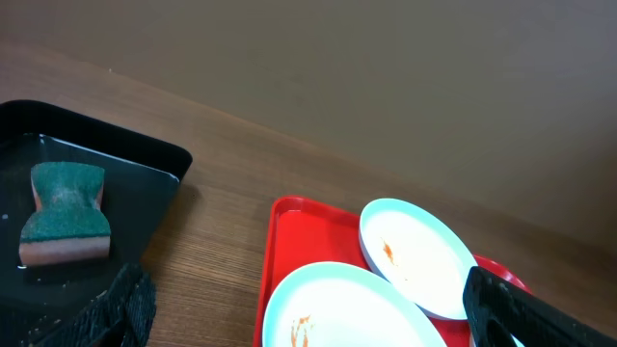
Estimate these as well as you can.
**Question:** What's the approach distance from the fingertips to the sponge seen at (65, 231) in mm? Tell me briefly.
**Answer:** About 116 mm, forward only.

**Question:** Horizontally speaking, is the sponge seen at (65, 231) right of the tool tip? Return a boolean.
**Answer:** false

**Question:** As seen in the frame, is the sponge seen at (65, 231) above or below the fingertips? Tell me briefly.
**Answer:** The sponge seen at (65, 231) appears above the fingertips in the frame.

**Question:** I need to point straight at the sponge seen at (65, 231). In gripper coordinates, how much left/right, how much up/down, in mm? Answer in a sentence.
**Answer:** Go 180 mm left and 67 mm down.

